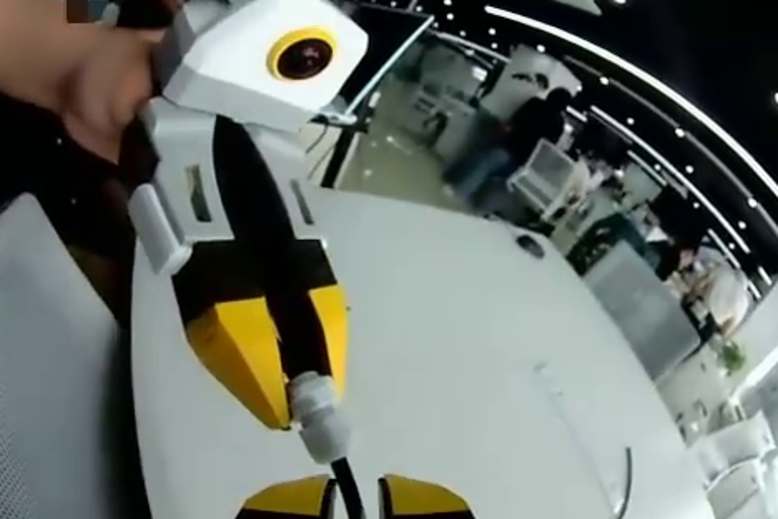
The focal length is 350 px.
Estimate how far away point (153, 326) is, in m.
0.325
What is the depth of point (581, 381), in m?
0.560
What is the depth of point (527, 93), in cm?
242.1
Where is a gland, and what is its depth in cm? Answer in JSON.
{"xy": [315, 401], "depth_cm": 11.8}
